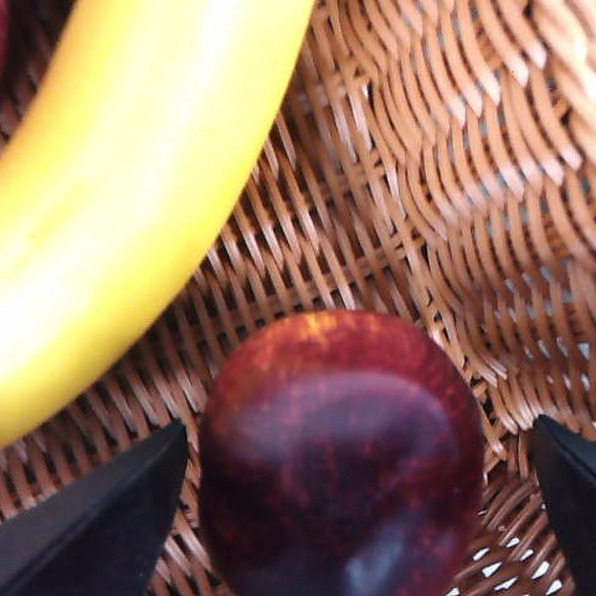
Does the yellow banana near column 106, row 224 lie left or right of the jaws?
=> Left
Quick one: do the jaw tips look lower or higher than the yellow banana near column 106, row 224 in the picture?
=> Lower
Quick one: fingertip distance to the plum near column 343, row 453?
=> 3.1 centimeters
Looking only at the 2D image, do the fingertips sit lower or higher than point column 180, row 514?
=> Higher
